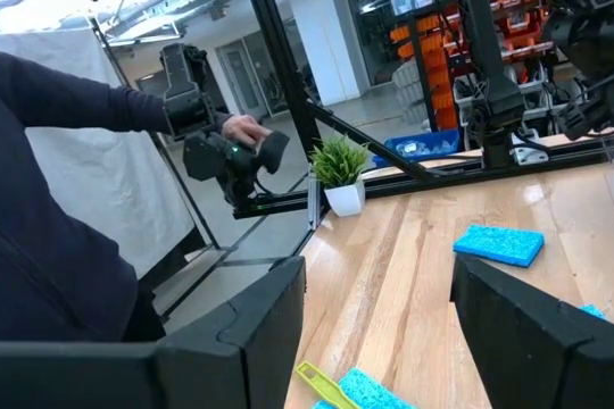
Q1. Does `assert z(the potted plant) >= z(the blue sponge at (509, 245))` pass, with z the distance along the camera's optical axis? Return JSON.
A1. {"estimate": "yes"}

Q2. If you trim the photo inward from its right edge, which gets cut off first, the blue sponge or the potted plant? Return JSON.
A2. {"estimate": "the blue sponge"}

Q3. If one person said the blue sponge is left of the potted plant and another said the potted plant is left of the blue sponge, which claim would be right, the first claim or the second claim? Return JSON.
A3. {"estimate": "the second claim"}

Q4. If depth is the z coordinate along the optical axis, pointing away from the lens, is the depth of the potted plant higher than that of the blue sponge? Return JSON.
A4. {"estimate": "yes"}

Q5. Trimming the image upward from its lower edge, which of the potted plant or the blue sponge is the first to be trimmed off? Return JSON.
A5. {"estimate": "the blue sponge"}

